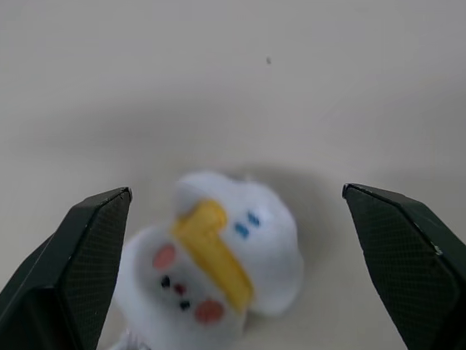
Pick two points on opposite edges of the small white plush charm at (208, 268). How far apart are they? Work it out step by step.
True span ~ 7.5 cm
Edge pixels: (140, 337), (279, 198)
Span in pixels = sqrt((279 - 140)**2 + (337 - 198)**2) = 197 px
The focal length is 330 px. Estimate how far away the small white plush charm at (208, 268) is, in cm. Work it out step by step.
Distance from the camera = focal length * true span / span in pixels = 330 * 7.5 / 197 = 12.6 cm
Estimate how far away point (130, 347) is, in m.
0.14
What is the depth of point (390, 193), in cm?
8.8
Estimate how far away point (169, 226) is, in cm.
13.3
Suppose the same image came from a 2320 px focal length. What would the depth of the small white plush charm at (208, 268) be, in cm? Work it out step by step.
Distance from the camera = focal length * true span / span in pixels = 2320 * 7.5 / 197 = 88.3 cm
